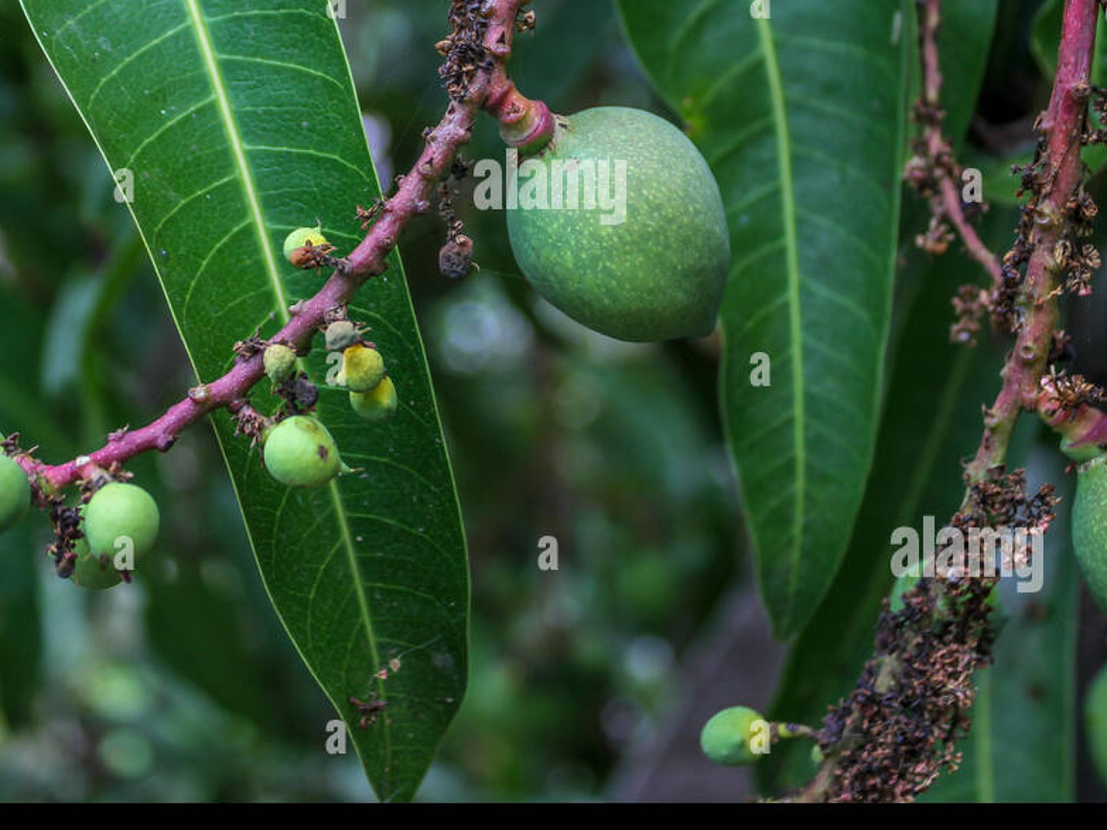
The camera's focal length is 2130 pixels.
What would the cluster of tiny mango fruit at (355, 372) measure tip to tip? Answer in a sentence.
It measures roughly 3.7 centimeters.
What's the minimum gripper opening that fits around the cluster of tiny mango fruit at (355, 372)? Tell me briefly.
Approximately 1.9 centimeters.
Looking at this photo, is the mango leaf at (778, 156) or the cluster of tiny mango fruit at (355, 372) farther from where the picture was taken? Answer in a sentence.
I think the mango leaf.
